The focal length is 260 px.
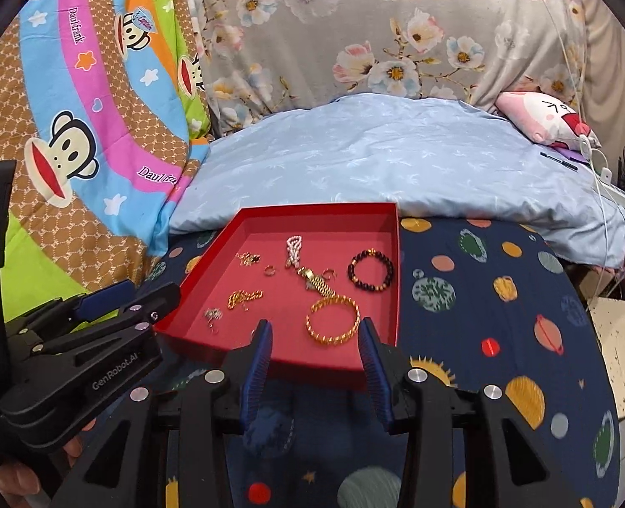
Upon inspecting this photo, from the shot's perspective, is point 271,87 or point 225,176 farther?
point 271,87

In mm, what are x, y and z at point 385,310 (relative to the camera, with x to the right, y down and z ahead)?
(77, 59, 261)

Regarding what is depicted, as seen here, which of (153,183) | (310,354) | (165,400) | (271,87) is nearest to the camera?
(165,400)

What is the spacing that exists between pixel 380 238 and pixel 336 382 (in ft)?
0.724

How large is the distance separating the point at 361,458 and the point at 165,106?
899 millimetres

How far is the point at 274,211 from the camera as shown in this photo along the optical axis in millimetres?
391

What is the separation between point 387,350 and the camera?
3.58 inches

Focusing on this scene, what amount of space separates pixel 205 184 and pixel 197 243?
0.569 feet

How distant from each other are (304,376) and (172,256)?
0.361m

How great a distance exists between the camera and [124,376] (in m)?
0.074

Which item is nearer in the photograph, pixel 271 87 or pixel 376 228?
pixel 376 228

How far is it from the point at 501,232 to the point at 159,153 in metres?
0.775

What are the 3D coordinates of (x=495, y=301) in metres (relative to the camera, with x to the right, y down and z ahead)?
(0.207, 0.051, 0.238)

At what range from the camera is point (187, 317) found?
11.26 inches

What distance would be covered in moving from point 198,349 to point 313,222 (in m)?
0.241

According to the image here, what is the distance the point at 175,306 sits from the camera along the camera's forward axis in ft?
0.507

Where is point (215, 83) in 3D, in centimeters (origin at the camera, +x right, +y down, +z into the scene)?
(-42.7, -75.2, 91.0)

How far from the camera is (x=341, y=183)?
1.426ft

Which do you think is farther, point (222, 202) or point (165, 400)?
point (222, 202)

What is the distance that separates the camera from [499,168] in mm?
430

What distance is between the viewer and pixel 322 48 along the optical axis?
31.67 inches

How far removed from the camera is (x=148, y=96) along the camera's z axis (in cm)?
56.1

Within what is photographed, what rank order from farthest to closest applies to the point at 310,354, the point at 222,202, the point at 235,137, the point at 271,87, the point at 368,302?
the point at 271,87, the point at 235,137, the point at 222,202, the point at 368,302, the point at 310,354
